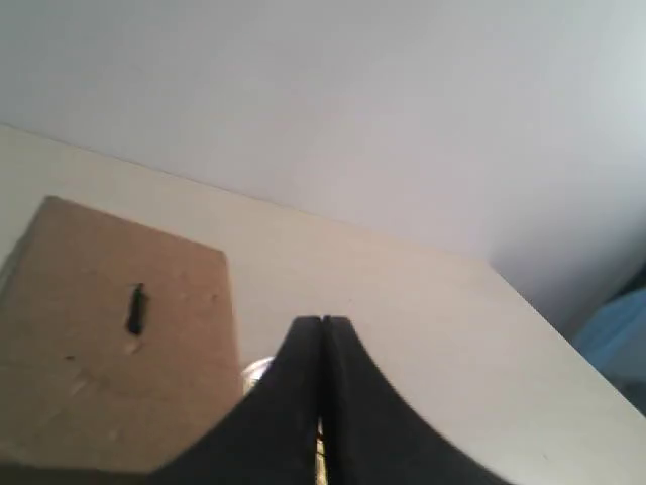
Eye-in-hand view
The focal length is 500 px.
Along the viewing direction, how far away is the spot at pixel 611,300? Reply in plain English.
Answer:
Judging by eye, the spot at pixel 611,300 is 1399 millimeters from the camera.
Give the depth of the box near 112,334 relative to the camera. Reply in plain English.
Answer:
Judging by eye, the box near 112,334 is 269 millimeters from the camera.
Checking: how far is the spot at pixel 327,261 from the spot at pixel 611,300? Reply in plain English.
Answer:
The real-world distance between the spot at pixel 327,261 and the spot at pixel 611,300 is approximately 1045 millimeters.
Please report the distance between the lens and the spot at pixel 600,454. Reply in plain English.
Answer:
The spot at pixel 600,454 lies at roughly 665 millimeters from the camera.
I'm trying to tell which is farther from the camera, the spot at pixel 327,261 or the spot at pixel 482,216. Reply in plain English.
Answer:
Between the spot at pixel 327,261 and the spot at pixel 482,216, the object deeper in the scene is the spot at pixel 482,216.
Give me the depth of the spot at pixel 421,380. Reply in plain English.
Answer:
The spot at pixel 421,380 lies at roughly 600 millimeters from the camera.
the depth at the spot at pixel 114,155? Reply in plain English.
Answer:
From where the picture was taken, the spot at pixel 114,155 is about 671 millimeters away.
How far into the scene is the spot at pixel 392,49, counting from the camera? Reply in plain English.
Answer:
The distance between the camera and the spot at pixel 392,49 comes out to 725 millimeters.
